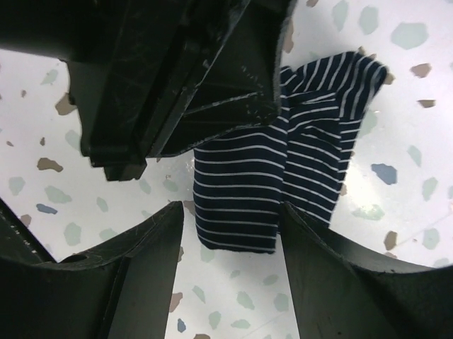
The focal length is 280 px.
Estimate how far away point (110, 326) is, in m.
0.067
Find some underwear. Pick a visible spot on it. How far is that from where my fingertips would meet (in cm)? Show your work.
Where the fingertips would meet: pixel (229, 207), depth: about 14.9 cm
Underwear: pixel (297, 177), depth: about 16.7 cm
Forward = object depth - fingertip depth = 16.7 - 14.9 = 1.8 cm
Right of the fingertips: about 4.1 cm
Down from the fingertips: about -1.6 cm
Total distance = sqrt(forward^2 + right^2 + down^2) = sqrt(1.8^2 + 4.1^2 + (-1.6)^2) = 4.8 cm
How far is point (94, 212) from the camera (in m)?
0.203
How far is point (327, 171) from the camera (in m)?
0.168
